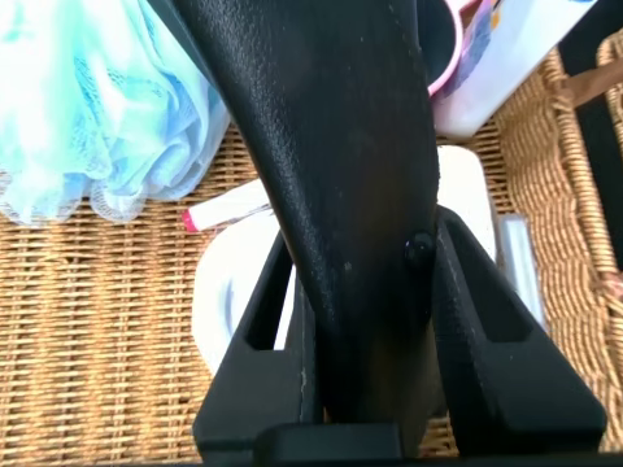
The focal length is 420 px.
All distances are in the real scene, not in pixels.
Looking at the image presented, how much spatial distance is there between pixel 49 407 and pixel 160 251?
0.317ft

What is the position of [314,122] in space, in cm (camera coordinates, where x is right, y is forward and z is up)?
(0.1, 7.3, 1.9)

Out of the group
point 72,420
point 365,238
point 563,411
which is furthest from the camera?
point 72,420

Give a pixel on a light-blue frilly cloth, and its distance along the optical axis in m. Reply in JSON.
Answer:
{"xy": [70, 104], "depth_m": 0.166}

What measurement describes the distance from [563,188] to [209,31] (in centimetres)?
21.7

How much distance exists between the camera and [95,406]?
0.23m

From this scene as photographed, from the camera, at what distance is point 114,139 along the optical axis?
0.18m

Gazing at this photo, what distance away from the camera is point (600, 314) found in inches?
7.70

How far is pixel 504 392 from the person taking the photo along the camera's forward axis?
0.218ft

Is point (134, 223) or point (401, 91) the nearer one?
point (401, 91)

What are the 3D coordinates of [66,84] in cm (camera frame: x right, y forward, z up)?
(-9.3, 16.3, 5.7)

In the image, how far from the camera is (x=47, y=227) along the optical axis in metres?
0.25

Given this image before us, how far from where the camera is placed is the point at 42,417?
222mm

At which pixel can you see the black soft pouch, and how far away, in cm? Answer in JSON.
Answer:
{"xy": [343, 195], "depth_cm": 8.0}

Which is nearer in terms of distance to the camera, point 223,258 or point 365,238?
point 365,238

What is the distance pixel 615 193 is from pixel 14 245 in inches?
15.03

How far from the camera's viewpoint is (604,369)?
19.1cm

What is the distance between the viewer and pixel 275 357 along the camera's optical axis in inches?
3.17

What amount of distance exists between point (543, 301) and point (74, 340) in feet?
0.83
